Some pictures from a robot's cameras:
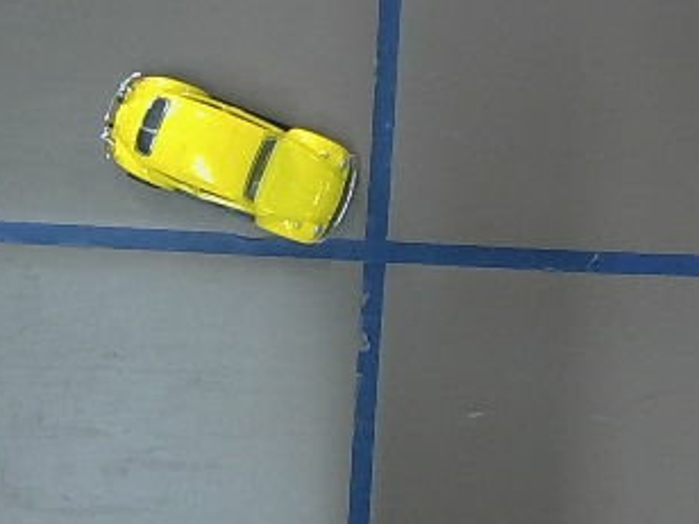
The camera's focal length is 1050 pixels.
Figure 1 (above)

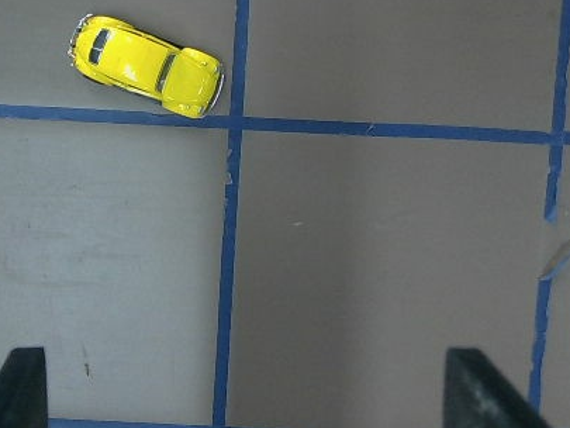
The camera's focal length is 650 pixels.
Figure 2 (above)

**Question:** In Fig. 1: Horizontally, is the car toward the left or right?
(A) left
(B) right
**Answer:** (A)

